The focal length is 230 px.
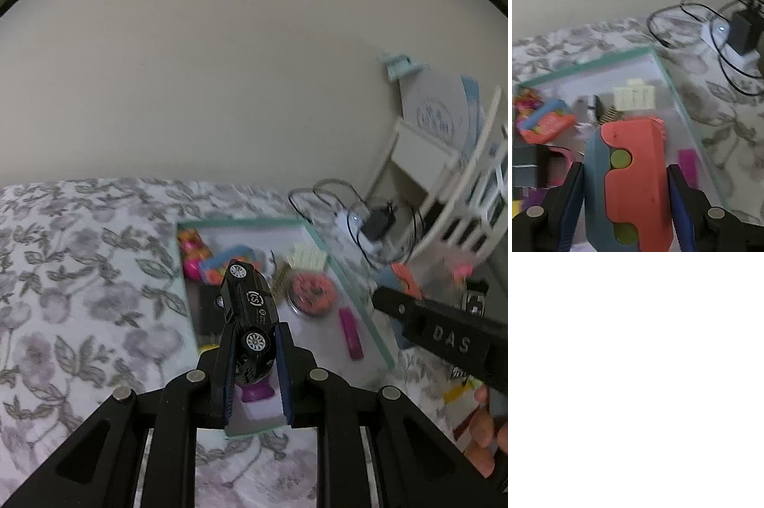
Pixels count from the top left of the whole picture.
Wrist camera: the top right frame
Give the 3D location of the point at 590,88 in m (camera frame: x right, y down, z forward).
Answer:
(-0.075, -0.059, 0.357)

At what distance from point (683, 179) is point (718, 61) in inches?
12.69

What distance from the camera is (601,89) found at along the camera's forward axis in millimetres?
354

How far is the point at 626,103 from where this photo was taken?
28.9cm

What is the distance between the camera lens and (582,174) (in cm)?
11.3

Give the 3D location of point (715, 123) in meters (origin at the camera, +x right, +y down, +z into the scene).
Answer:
(0.108, -0.003, 0.309)

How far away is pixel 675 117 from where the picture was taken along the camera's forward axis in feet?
1.032

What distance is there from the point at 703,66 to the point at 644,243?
12.98 inches

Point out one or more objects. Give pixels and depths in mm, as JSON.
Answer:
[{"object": "cream block", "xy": [634, 97], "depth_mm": 287}, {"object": "tray", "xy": [679, 106], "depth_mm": 305}]

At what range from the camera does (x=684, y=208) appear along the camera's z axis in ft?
0.286

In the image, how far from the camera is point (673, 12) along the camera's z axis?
0.461 meters

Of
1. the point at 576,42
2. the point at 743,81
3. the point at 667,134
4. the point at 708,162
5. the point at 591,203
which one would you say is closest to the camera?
the point at 591,203

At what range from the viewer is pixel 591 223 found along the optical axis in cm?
10.3

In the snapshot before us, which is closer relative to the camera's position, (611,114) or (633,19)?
(611,114)

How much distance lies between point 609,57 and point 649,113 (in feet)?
0.431

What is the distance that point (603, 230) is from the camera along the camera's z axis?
101 millimetres

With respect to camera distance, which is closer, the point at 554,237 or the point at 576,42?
the point at 554,237

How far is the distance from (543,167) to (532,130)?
0.169ft
